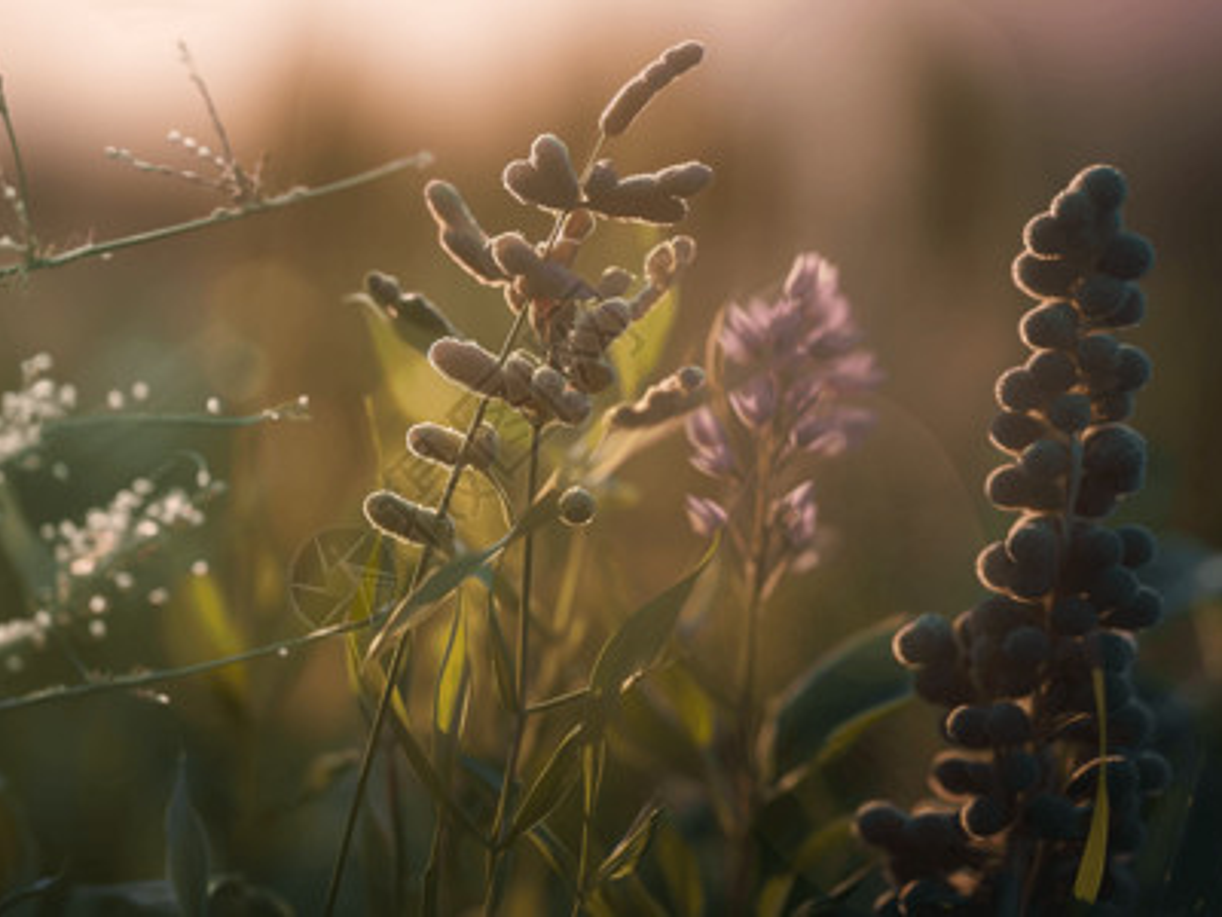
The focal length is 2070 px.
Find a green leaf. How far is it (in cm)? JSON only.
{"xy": [1098, 814], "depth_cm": 27.4}
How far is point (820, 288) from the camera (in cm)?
34.7
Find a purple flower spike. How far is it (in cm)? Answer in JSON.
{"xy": [780, 411], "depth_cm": 34.3}
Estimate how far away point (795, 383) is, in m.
0.344
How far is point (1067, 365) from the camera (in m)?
0.305
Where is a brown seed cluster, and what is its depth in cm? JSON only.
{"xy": [548, 294], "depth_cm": 27.0}
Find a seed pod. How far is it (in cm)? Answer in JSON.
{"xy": [649, 87], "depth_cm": 26.6}
